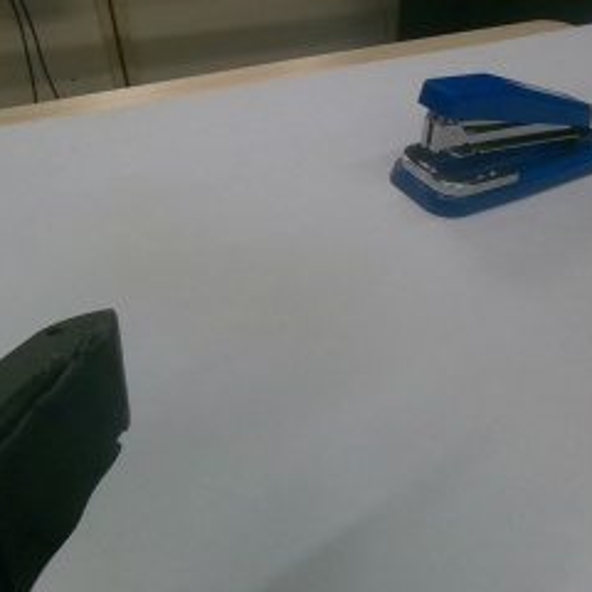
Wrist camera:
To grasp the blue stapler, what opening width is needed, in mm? Around 66 mm
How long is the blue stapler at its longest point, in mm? Around 111 mm
